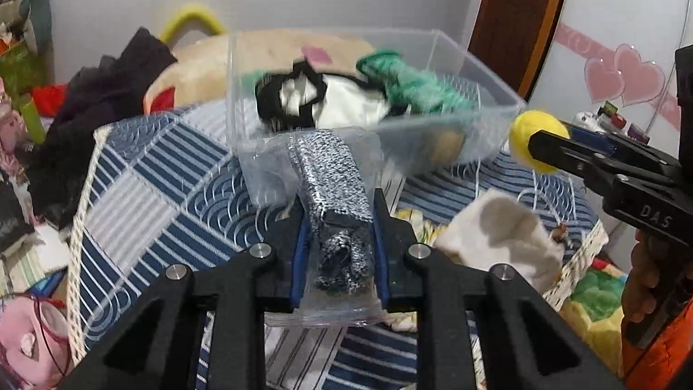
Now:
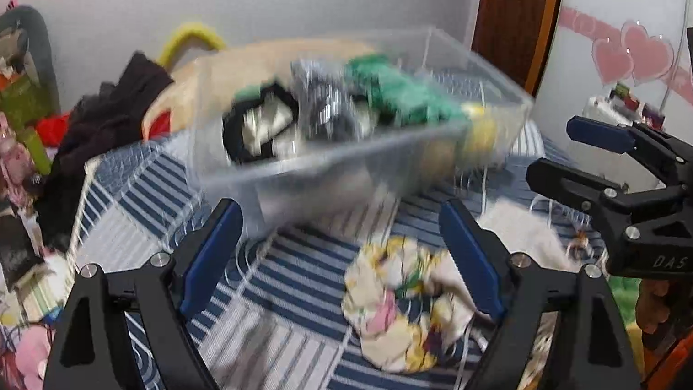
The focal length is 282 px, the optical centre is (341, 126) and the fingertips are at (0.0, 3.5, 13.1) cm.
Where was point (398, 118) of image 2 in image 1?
[411, 108]
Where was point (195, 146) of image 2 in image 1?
[231, 111]
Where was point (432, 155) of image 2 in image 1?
[441, 140]
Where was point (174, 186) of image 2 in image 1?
[192, 154]
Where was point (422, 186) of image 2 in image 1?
[424, 170]
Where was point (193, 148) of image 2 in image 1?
[230, 113]
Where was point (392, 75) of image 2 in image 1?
[408, 70]
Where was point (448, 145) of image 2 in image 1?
[455, 132]
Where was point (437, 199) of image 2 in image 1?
[436, 183]
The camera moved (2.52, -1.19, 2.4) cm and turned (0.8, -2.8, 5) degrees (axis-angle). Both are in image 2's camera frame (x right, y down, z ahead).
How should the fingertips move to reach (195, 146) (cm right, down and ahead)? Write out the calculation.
Match in image 1: (231, 111)
Lens distortion: too large to triangulate
Depth by eye ~ 15.2 cm
Right of the camera ~ -8.8 cm
Down from the camera ~ 1.2 cm
Offset = (right, down, depth) - fingertips = (-8.8, 1.2, 15.2) - (0.0, 3.5, 13.1) = (-8.8, -2.3, 2.1) cm
Would the fingertips close on that exact spot? no
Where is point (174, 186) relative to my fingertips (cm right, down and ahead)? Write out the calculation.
Match in image 1: (192, 154)
Lens distortion: too large to triangulate
Depth by eye ~ 20.7 cm
Right of the camera ~ -14.4 cm
Down from the camera ~ 5.1 cm
Offset = (right, down, depth) - fingertips = (-14.4, 5.1, 20.7) - (0.0, 3.5, 13.1) = (-14.4, 1.6, 7.6) cm
Would the fingertips close on that exact spot? no
